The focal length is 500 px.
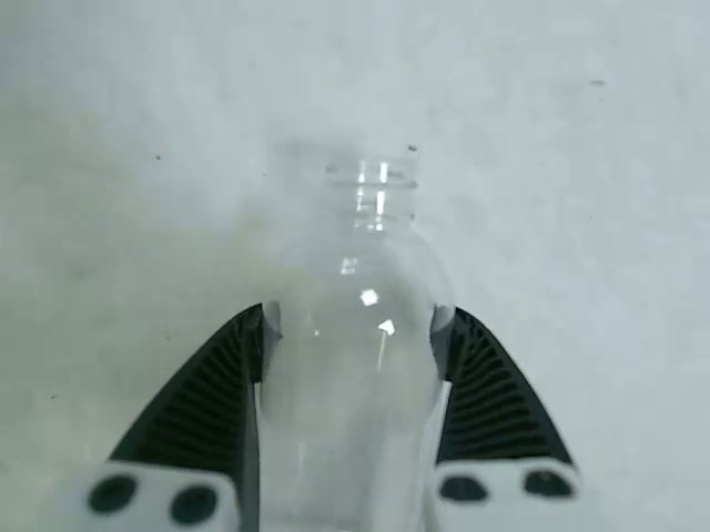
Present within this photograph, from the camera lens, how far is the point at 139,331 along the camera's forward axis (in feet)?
0.454

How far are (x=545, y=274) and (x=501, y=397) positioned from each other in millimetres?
50

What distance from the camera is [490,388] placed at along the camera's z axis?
0.328 ft

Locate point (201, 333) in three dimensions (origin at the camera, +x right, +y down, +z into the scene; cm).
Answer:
(-4.0, 2.0, 13.8)

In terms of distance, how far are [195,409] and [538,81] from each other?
0.108 m

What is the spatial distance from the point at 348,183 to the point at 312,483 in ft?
0.278

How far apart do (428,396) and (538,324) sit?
0.118 feet

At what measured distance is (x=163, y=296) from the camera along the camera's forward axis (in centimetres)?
13.6

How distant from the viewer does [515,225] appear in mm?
132

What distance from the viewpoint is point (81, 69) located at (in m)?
0.122

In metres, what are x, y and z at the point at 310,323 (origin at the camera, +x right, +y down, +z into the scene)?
(-0.010, 0.017, 0.131)

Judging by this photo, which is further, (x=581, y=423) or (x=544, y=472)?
(x=581, y=423)

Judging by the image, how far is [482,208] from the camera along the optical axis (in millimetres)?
131

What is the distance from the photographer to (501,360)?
10.6 centimetres

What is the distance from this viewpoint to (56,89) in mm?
123

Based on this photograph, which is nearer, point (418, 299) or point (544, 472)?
point (544, 472)

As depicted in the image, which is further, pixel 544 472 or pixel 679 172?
pixel 679 172

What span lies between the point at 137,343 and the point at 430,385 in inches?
3.19

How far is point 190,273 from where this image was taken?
134mm

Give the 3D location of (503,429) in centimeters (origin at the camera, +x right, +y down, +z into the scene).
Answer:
(2.7, 3.0, 9.0)
